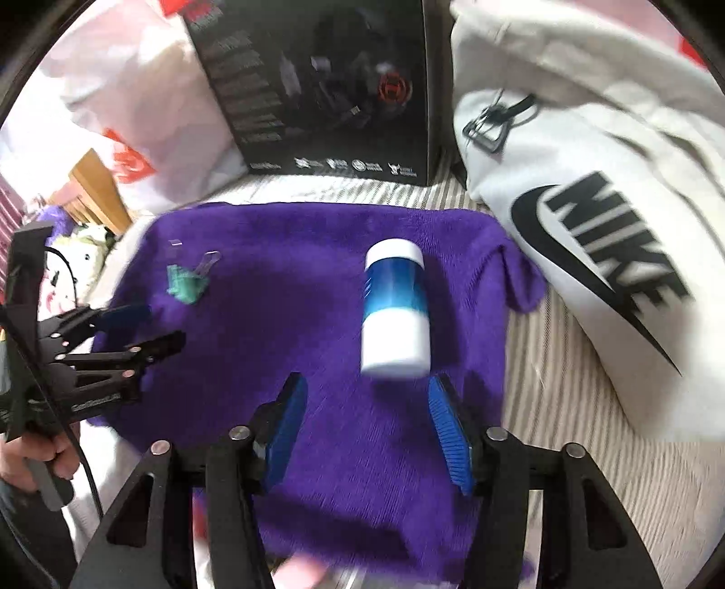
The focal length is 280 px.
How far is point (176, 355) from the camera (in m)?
0.185
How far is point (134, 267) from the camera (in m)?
0.210
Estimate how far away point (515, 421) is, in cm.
14.0
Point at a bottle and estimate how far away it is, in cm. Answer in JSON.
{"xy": [396, 328], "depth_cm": 13.6}
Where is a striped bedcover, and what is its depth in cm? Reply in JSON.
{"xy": [560, 393], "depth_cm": 14.2}
